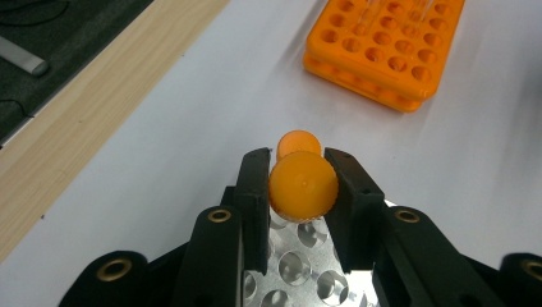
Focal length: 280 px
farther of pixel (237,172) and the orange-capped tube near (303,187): pixel (237,172)
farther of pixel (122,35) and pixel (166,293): pixel (122,35)
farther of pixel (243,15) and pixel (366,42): pixel (243,15)
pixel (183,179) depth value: 0.25 m
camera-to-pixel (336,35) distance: 0.26 m
